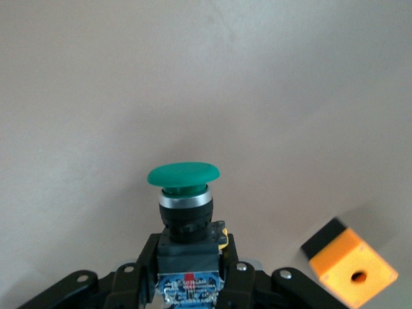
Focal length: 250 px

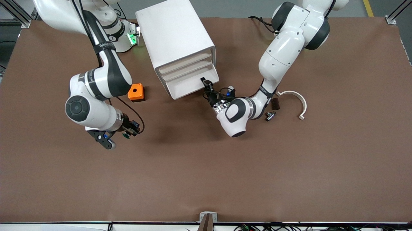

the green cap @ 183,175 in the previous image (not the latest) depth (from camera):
5.2 inches.
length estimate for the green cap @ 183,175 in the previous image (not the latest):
1.4 inches.
